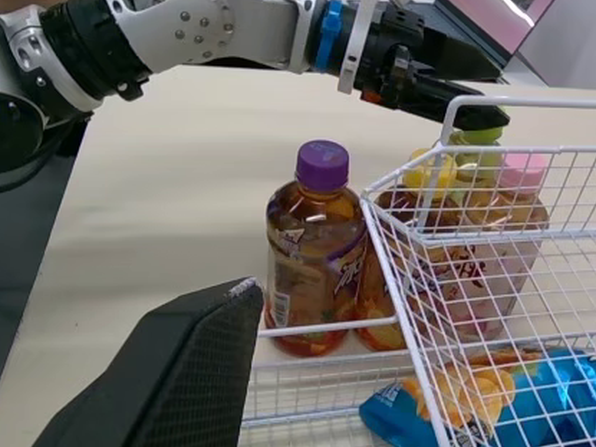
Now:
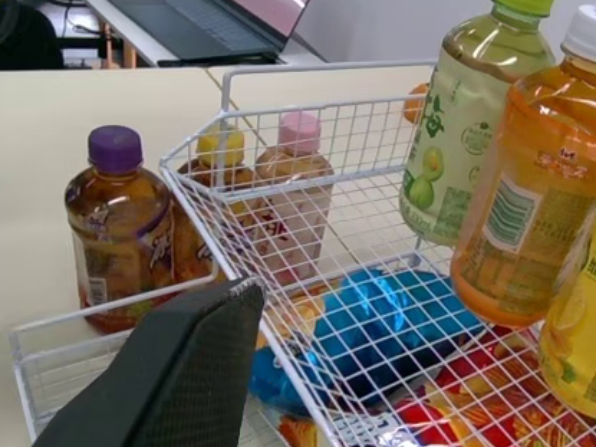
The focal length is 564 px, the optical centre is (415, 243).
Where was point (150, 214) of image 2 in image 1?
[344, 239]
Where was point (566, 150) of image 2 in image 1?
out of view
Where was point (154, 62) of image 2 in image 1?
hidden
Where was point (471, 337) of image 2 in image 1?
out of view
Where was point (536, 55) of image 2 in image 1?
out of view
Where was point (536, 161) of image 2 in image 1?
out of view
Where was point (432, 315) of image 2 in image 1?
out of view
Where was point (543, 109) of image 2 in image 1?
out of view
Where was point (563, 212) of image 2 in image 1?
out of view
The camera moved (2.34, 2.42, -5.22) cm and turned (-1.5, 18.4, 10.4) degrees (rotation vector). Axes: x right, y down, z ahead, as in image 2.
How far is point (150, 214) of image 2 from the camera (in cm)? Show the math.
Same point in image 1: (344, 239)
Lens distortion: small
Without the rotation = (344, 239) rotated by (1.5, -18.4, -10.4) degrees = (145, 255)
Parallax in y = 255 − 214 = 41 px
Pixels from centre = 255 − 243 = 12 px
Depth = (focal length × move down − pixels from centre × move ahead) ÷ parallax = (564 × 2.42 − 12 × (-5.22)) ÷ 41 = (1364.88 − (-62.64)) ÷ 41 = 1427.52 ÷ 41 = 34.8 cm
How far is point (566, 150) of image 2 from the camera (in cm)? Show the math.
Same point in image 1: out of view, so can't triangulate
Estimated depth ≈ 23.0 cm
